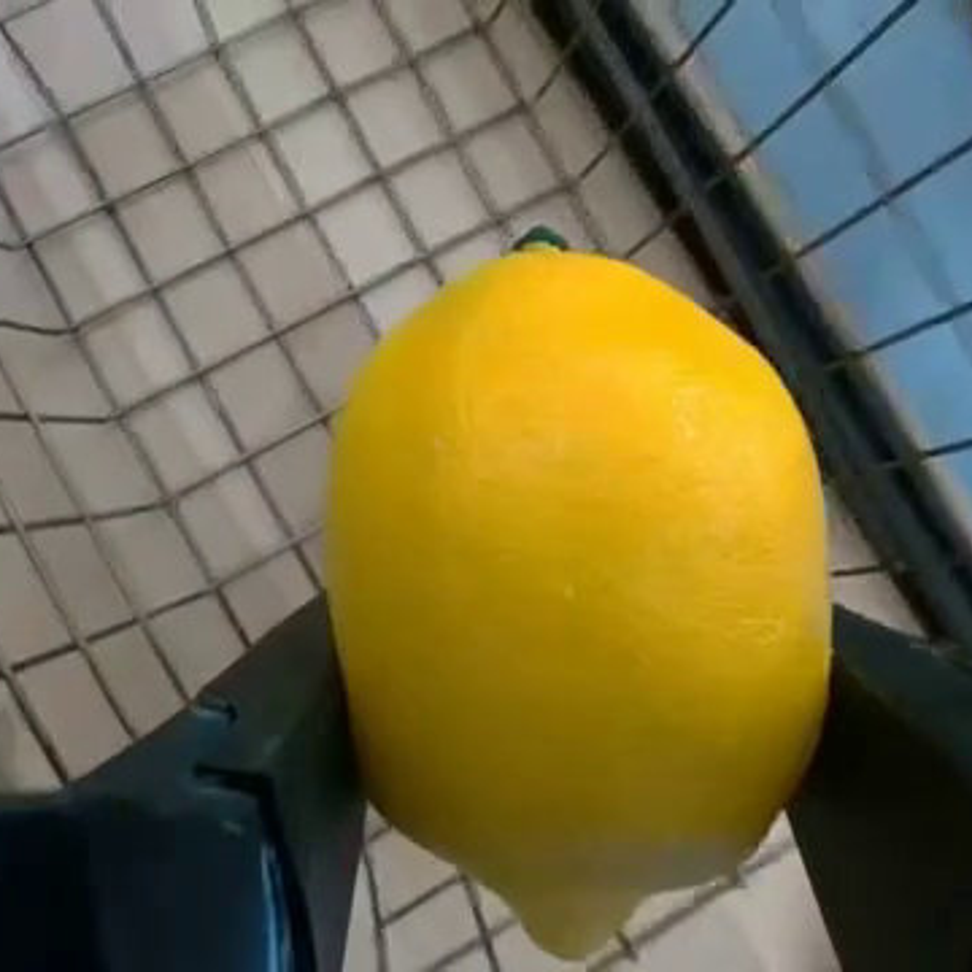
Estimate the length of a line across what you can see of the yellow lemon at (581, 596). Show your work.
Actual size ≈ 4.5 cm
Edges: (333, 617), (826, 577)
Size in the image = √((826 - 333)² + (617 - 577)²) = 495 px
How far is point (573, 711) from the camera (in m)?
0.074
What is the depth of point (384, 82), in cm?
27.4
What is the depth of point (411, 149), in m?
0.274
